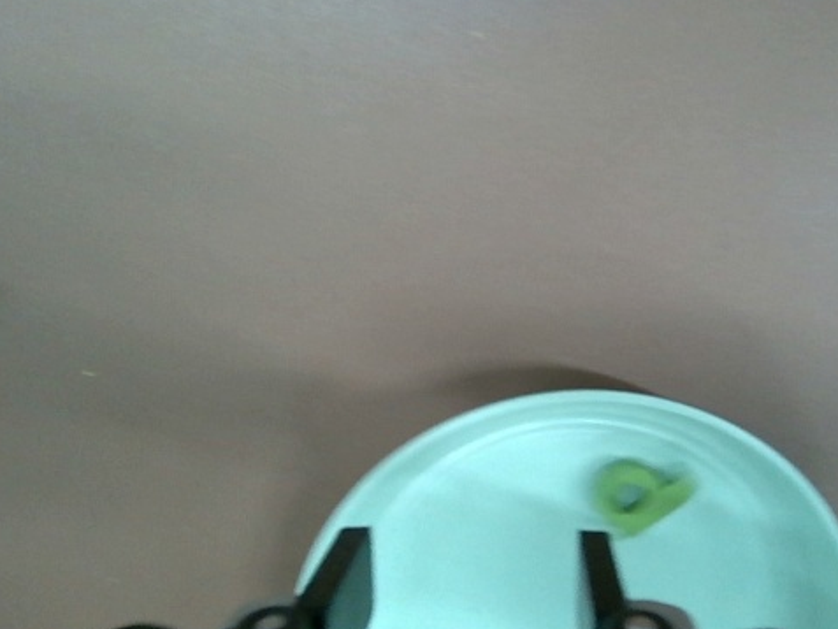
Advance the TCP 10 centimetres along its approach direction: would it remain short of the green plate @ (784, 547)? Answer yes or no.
No.
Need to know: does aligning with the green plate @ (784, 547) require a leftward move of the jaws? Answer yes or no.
No.
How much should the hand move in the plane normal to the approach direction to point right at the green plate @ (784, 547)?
Right: 10.5 centimetres, then down: 3.0 centimetres.
